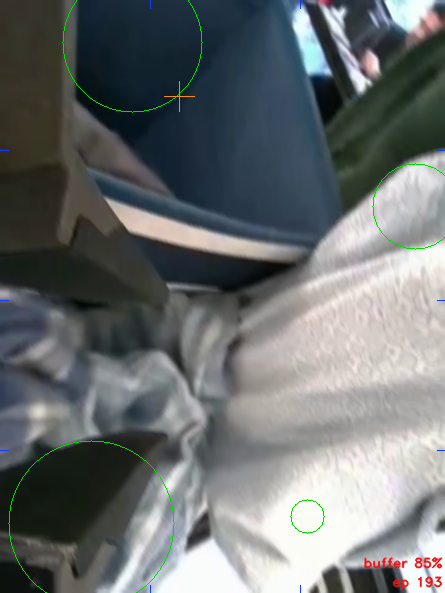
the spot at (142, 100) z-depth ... 423 mm
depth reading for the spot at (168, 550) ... 230 mm
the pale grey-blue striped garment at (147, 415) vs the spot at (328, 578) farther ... the spot at (328, 578)
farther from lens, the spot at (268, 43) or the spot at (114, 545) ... the spot at (268, 43)
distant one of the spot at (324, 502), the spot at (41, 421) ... the spot at (324, 502)
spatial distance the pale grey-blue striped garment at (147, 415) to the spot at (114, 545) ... 171 mm
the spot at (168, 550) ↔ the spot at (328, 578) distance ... 499 mm
